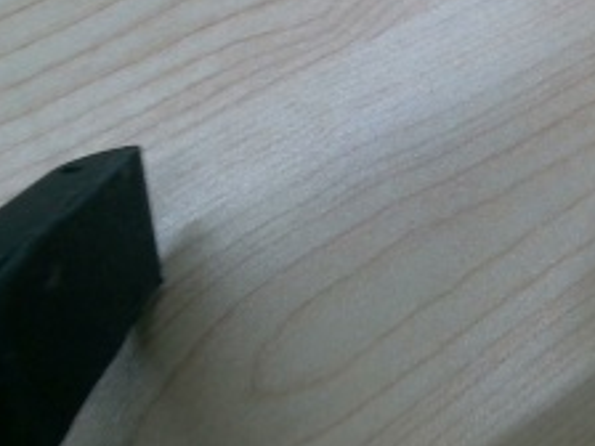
The depth of the spot at pixel (123, 357) is 103 mm.
The z-distance from the camera to the spot at pixel (495, 104) is 107 mm.
The spot at pixel (274, 319) and the spot at pixel (123, 357) sit about 26 mm from each other.
Looking through the camera, the spot at pixel (266, 187) is about 108 mm away.
Seen from the camera, the spot at pixel (282, 14) lies at a depth of 121 mm.
